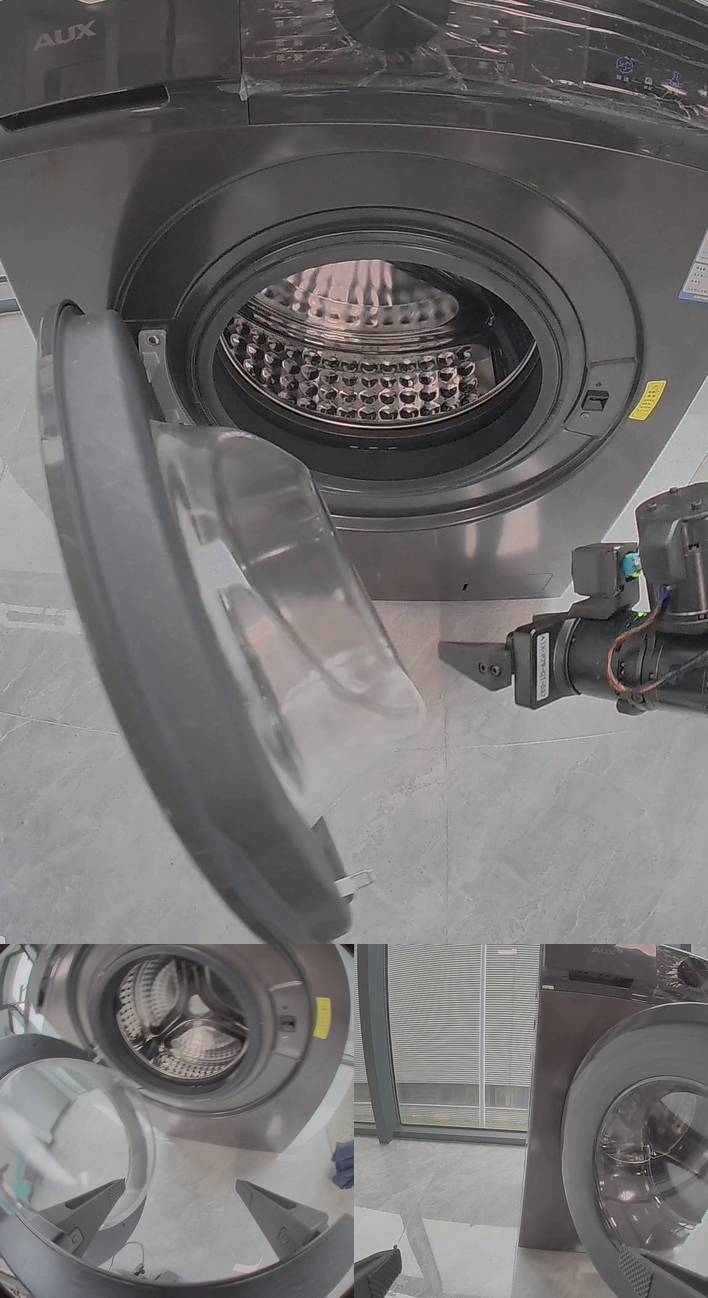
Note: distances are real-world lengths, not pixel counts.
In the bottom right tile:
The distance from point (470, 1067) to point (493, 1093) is 18.5 cm.
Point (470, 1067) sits 119.5 cm from the camera.
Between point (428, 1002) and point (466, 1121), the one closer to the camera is point (428, 1002).
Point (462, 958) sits 97.3 cm from the camera.
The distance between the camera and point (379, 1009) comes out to 98.8 cm.
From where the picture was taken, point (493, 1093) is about 125.3 cm away.
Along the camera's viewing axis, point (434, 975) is 99.7 cm out.
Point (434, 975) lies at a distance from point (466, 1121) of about 79.2 cm.
